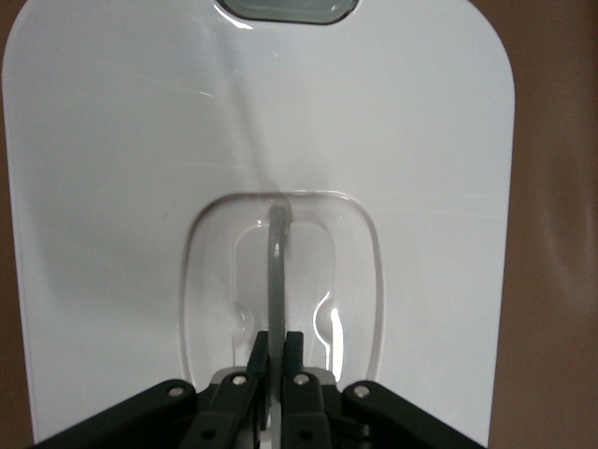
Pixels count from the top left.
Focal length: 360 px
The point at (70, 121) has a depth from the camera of 15 cm.
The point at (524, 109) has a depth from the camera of 44 cm.
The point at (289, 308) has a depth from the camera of 17 cm.
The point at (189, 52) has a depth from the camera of 15 cm.
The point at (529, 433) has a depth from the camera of 50 cm.
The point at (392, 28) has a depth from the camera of 16 cm.
